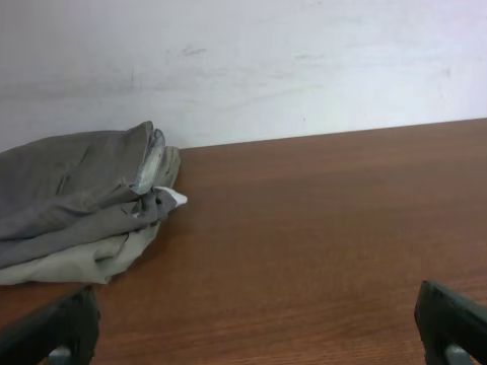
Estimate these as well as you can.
- range to the grey cloth at column 20, row 217: 34.2 centimeters.
- the grey cloth at column 20, row 217 lateral offset from jaws: Left: 25.1 centimeters.
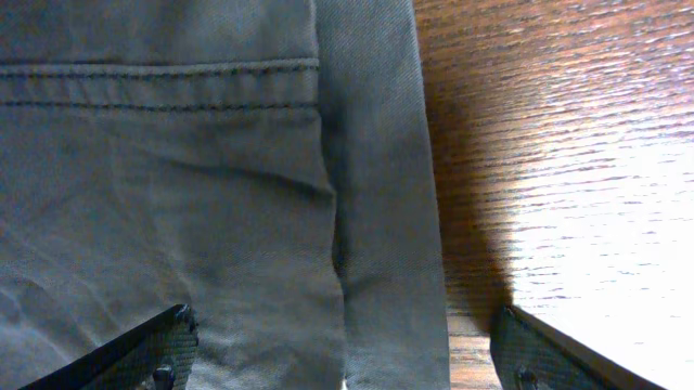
- range to the grey cloth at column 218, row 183: 9.6 centimeters.
- the grey cloth lateral offset from jaws: Left: 3.4 centimeters.
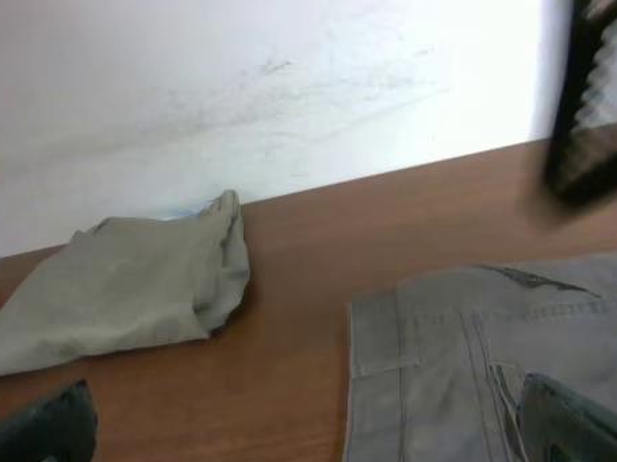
- range to the grey cloth at column 138, row 288: 45.8 centimeters.
- the grey cloth at column 138, row 288 lateral offset from jaws: Left: 18.0 centimeters.
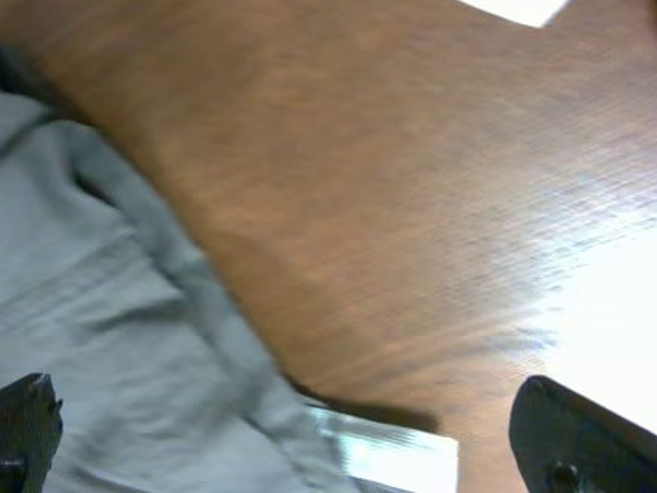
- range to the grey cloth at column 6, row 264: 21.3 centimeters.
- the grey cloth at column 6, row 264 lateral offset from jaws: Left: 12.2 centimeters.
